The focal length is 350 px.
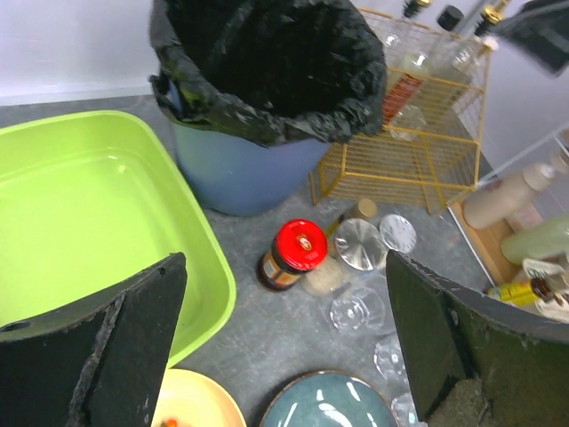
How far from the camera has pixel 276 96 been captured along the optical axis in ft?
1.810

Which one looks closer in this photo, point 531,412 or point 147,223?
point 531,412

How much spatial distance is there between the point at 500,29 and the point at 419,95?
257 mm

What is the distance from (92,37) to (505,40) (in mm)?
557

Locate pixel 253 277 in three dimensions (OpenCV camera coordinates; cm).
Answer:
(-5.5, 9.7, 53.4)

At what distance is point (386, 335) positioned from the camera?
557 millimetres

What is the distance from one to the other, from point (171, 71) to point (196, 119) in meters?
0.048

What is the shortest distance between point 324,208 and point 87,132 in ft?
1.289

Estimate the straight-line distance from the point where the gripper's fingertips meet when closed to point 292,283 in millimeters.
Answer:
358

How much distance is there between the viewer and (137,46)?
1.863 feet

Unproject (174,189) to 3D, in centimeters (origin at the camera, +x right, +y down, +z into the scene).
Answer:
(-16.2, -3.6, 49.0)

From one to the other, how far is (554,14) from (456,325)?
0.364 meters

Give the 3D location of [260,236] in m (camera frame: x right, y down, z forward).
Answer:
(-0.049, 0.035, 0.567)

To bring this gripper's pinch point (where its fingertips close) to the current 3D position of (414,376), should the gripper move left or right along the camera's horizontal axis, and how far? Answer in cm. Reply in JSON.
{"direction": "right", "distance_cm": 4.3}

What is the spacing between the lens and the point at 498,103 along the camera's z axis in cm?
82.9

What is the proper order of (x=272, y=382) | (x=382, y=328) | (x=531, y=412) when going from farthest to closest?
(x=382, y=328), (x=272, y=382), (x=531, y=412)

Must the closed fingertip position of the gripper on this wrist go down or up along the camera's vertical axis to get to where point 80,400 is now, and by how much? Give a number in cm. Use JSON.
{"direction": "down", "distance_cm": 2.1}

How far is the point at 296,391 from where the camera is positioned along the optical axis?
459mm

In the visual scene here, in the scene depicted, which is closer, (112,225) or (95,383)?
(95,383)

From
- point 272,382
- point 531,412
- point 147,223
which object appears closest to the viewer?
point 531,412

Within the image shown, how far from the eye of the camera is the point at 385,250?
0.442m

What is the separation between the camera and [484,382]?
7.3 cm

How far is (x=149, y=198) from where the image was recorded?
53.5cm

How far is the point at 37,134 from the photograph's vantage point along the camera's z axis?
0.463 m

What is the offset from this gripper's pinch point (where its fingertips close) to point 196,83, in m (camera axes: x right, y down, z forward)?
(-0.081, -0.135, 0.158)

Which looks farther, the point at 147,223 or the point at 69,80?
the point at 69,80

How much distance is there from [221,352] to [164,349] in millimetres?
381
